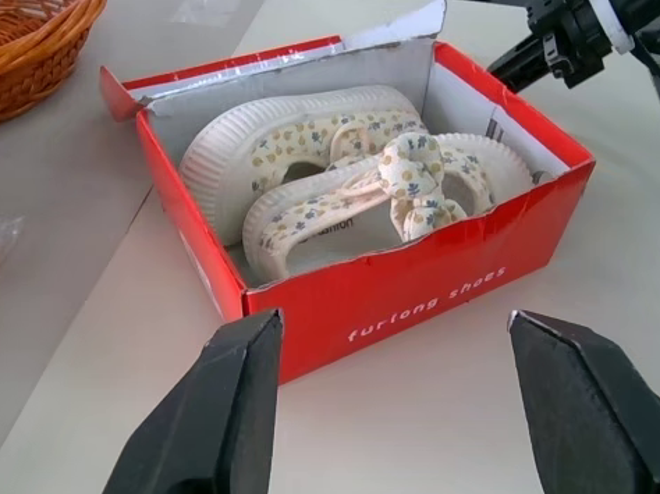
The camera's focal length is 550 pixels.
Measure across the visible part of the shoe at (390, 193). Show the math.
Real size ≈ 15.7 cm
Endpoints: (246, 251), (508, 147)
Size in pixels = √((508 - 246)² + (251 - 147)²) = 282 px
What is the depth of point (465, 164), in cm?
29.2
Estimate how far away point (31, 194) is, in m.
0.351
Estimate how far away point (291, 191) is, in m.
0.286
